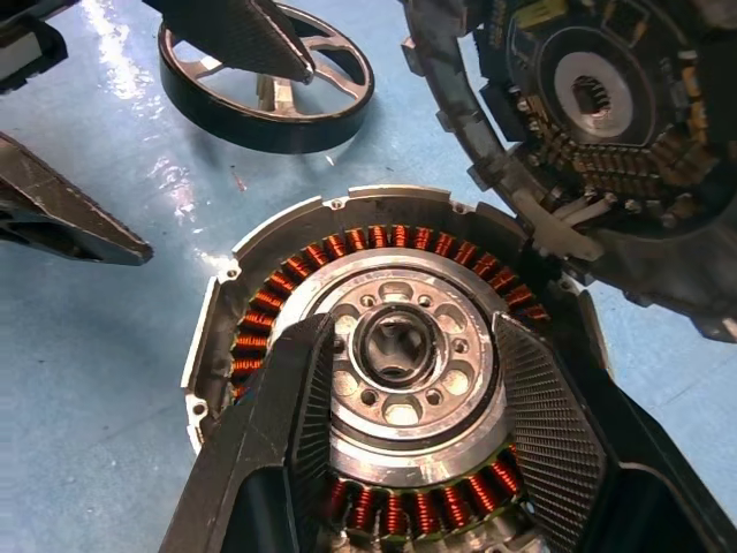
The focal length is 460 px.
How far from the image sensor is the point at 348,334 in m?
0.11

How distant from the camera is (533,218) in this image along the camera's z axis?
10.9 centimetres

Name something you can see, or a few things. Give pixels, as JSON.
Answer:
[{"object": "dark spoked ring", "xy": [264, 81]}]

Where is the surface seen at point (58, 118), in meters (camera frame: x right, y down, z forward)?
(-0.138, -0.072, 0.203)

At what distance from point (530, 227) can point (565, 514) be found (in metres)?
0.07

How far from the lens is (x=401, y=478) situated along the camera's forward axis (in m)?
0.09

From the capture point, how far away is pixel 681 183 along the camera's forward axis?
72 millimetres

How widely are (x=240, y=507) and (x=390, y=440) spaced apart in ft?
0.14

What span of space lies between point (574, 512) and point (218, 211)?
5.89 inches

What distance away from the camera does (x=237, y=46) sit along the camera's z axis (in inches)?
5.26

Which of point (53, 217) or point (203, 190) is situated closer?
point (53, 217)

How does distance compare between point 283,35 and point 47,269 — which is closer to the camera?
point 283,35

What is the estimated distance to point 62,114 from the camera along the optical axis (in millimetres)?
205

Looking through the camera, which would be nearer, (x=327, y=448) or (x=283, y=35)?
(x=327, y=448)

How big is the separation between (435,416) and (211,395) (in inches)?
1.94

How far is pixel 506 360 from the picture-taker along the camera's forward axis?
100 millimetres

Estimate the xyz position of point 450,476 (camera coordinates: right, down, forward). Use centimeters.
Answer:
(1.7, 4.0, 9.1)

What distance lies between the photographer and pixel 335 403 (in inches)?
3.86
